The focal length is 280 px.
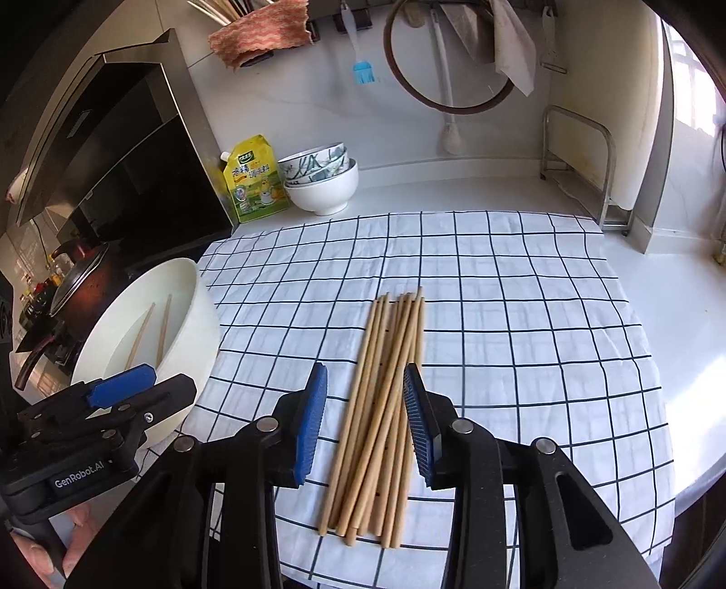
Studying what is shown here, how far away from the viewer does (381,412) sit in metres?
0.208

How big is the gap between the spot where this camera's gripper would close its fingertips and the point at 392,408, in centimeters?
9.2

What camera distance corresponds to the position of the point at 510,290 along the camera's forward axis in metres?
0.272

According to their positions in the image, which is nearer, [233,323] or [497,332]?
[497,332]

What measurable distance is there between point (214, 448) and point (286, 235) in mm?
407

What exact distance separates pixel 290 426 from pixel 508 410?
0.608ft

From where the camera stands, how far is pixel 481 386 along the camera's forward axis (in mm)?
213

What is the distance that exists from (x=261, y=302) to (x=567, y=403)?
35.9 cm

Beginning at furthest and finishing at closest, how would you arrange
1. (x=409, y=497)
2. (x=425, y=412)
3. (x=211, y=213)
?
(x=211, y=213), (x=409, y=497), (x=425, y=412)

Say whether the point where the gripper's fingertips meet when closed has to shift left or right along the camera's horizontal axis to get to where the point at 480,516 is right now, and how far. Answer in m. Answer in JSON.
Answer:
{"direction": "right", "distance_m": 0.023}

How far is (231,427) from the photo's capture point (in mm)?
232

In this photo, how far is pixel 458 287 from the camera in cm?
29.2

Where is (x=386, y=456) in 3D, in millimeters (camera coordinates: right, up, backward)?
(17, -110, -188)

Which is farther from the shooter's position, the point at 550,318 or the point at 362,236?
the point at 362,236

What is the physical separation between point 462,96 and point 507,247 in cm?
29.8

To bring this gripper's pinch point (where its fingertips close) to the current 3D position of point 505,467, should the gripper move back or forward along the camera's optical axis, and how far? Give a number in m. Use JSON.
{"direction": "back", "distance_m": 0.067}

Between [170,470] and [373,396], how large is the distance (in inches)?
7.37

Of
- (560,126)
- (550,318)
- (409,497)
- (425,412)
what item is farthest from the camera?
(560,126)

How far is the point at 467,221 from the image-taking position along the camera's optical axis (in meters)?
0.343

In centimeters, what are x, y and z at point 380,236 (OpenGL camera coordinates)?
(2.3, 10.2, -37.9)

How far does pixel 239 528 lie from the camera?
0.040 m

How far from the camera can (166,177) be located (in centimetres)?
43.2

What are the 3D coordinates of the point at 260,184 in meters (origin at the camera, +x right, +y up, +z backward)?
(-0.215, 0.258, -0.508)

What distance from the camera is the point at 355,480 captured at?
0.174m

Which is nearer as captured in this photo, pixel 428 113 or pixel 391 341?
pixel 391 341

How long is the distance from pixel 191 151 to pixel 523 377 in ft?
2.035

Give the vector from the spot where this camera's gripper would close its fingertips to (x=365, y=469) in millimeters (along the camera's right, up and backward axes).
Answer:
(-1, -80, -50)
